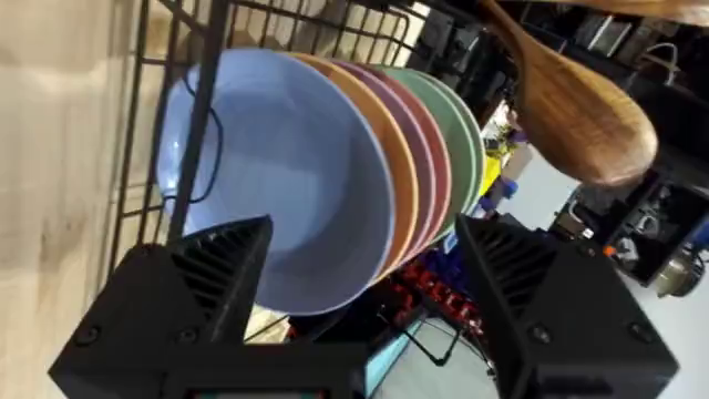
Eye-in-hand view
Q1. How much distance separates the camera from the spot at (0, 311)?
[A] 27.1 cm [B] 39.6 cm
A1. A

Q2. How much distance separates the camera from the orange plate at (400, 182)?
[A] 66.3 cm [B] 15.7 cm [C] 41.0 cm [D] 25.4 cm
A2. D

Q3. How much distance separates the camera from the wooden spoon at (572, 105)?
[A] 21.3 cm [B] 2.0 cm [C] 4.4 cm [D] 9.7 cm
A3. A

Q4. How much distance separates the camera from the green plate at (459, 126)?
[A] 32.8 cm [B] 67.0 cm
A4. A

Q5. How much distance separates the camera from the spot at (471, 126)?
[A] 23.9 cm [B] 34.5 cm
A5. B

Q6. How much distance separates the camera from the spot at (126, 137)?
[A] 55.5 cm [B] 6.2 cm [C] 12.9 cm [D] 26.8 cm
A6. D

